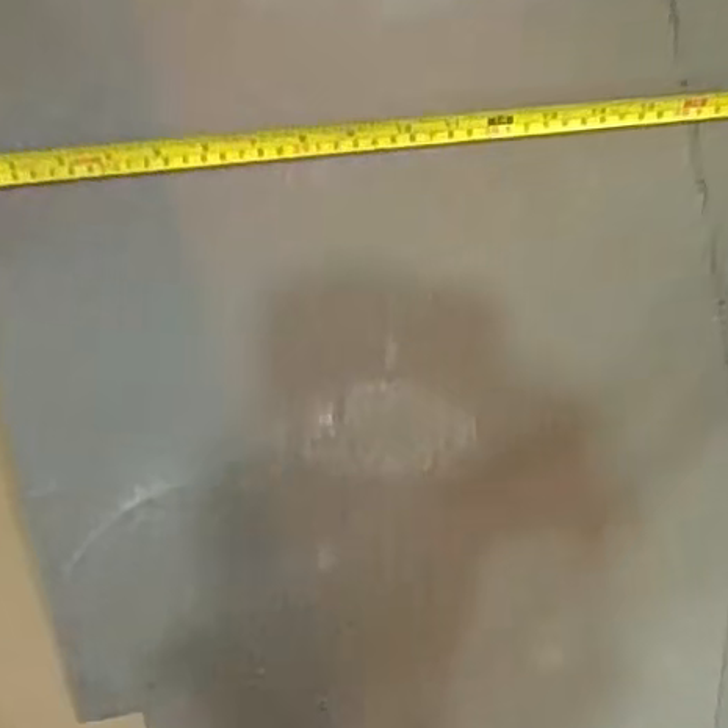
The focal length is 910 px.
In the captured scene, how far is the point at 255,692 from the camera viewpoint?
0.513 metres

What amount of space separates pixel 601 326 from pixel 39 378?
1.004ft

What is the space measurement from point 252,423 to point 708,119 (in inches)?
11.48

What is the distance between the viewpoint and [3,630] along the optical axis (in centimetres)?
54.0

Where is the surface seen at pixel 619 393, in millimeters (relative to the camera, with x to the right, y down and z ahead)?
(139, 16, 486)

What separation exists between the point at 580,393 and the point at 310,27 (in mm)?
251

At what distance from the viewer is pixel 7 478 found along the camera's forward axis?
0.540 meters

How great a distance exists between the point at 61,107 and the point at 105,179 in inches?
2.87

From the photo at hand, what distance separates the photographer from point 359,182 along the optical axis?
0.489 m

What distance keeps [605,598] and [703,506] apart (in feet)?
0.249

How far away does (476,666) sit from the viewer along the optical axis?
50.9cm

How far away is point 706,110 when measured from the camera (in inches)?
18.43

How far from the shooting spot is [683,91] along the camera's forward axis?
0.470 m

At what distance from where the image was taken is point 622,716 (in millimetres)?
506

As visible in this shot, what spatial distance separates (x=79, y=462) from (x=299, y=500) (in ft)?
0.400

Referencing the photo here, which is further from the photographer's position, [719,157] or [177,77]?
[177,77]

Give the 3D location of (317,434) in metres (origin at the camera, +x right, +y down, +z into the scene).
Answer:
(-0.025, 0.039, 0.501)

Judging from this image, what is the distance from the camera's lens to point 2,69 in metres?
0.534

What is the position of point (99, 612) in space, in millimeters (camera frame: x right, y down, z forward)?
(-146, 139, 516)
